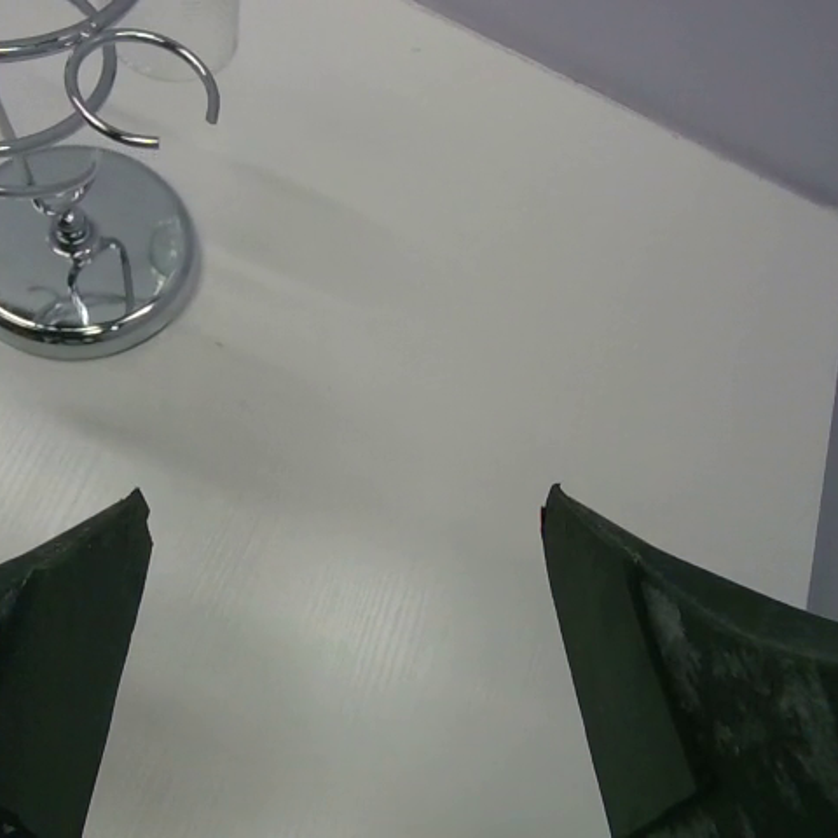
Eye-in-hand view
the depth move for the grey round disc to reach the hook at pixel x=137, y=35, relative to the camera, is closer
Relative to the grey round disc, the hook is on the right in the image.
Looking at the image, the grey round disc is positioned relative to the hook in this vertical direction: down.
